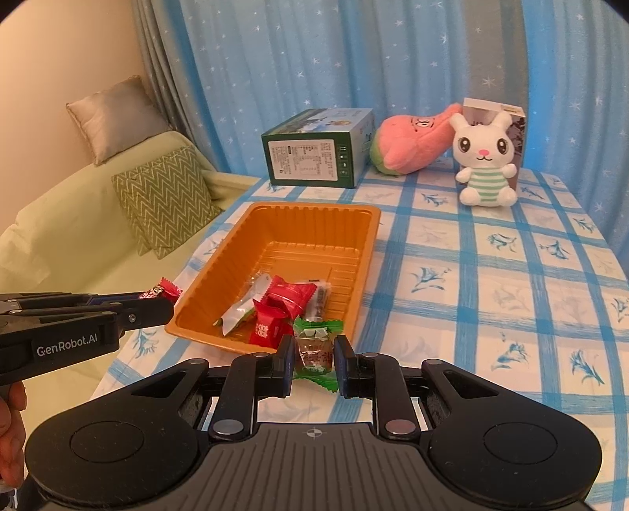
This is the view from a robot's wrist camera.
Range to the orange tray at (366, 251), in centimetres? From the viewpoint of this photo, the orange tray at (366, 251) is 35.6 cm away.
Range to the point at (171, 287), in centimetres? From the viewpoint of this photo, the point at (171, 287) is 18.9 cm away.
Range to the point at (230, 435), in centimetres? From the viewpoint of this photo, the point at (230, 435) is 5.4 cm away.
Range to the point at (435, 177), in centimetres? From the viewpoint of this photo, the point at (435, 177) is 60.4 cm away.
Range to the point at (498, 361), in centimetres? From the viewpoint of this photo, the point at (498, 361) is 28.1 cm away.
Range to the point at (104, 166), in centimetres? From the viewpoint of this photo, the point at (104, 166) is 98.7 cm away.
